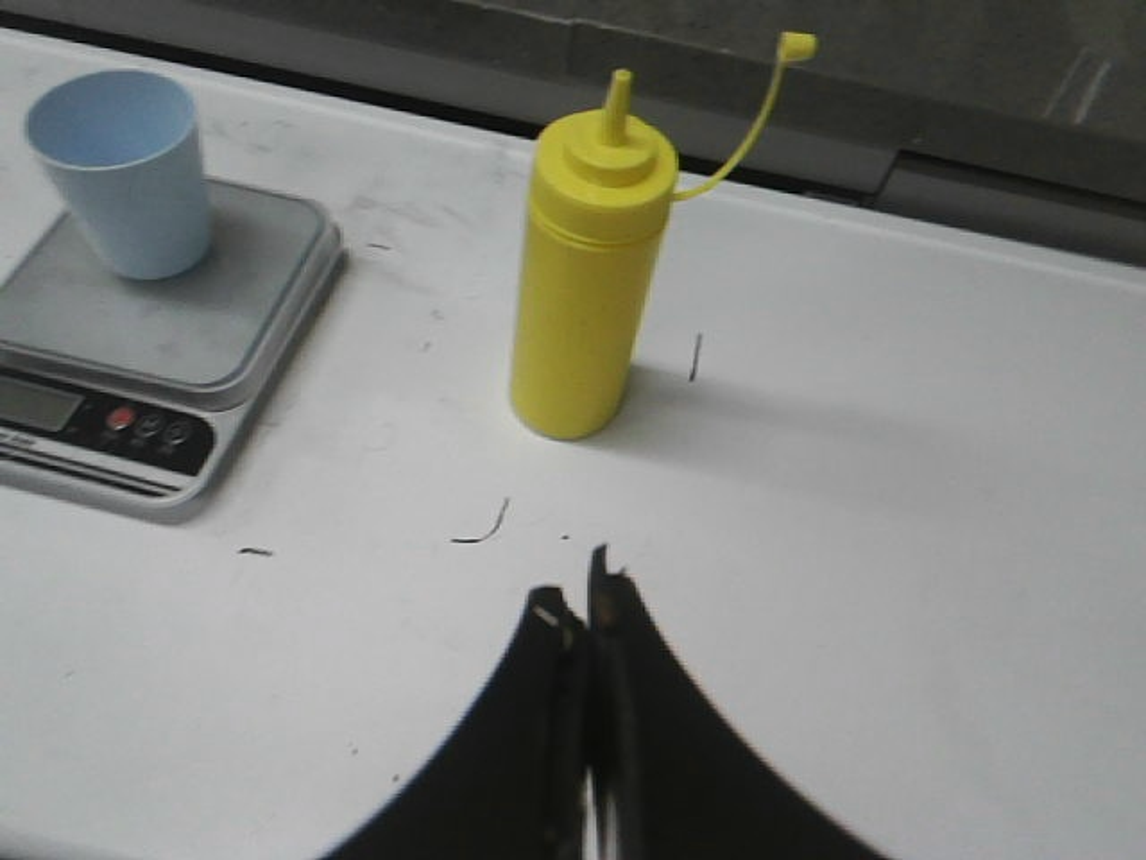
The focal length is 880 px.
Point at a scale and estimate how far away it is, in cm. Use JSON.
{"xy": [133, 380], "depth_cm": 43.2}
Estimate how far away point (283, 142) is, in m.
0.60
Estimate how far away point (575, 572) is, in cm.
43.1
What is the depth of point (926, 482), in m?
0.48
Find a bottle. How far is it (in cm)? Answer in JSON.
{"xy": [602, 183], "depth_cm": 34.9}
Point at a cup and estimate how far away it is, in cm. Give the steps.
Location: (113, 135)
Opposite edges: (67, 205), (198, 139)
Size in the image = √((198 - 67)² + (205 - 139)²) = 147 px
True size ≈ 6.7 cm
Distance = focal length · true size / size in the image = 880 · 6.7 / 147 = 40.1 cm
